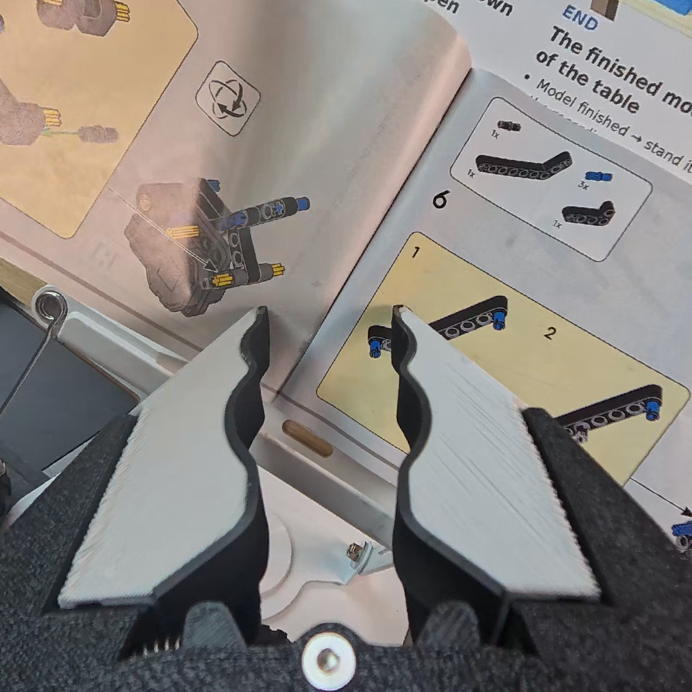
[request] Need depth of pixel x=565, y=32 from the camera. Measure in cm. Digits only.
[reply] 14.4
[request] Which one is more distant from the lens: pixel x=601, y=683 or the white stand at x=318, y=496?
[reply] white stand at x=318, y=496
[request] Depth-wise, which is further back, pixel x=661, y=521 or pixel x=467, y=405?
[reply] pixel x=661, y=521
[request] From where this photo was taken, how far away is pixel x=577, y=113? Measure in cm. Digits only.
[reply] 14.3
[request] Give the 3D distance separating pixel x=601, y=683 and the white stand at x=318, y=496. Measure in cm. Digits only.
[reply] 10.2
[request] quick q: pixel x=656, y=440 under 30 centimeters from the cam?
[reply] yes
